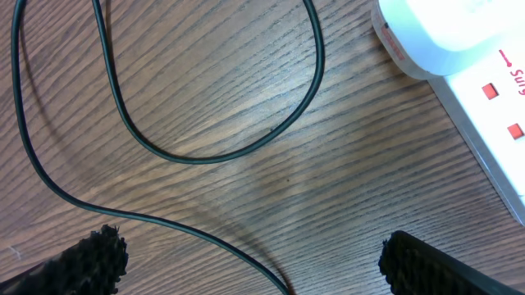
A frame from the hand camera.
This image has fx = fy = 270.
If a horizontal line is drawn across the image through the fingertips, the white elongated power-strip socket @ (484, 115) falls above it.
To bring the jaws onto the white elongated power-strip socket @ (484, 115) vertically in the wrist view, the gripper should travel 3.2 centimeters up.
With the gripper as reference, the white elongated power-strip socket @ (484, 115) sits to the right.
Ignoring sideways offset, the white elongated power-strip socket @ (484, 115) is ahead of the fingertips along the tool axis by 4.9 centimeters.
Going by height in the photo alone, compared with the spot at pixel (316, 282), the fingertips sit higher.
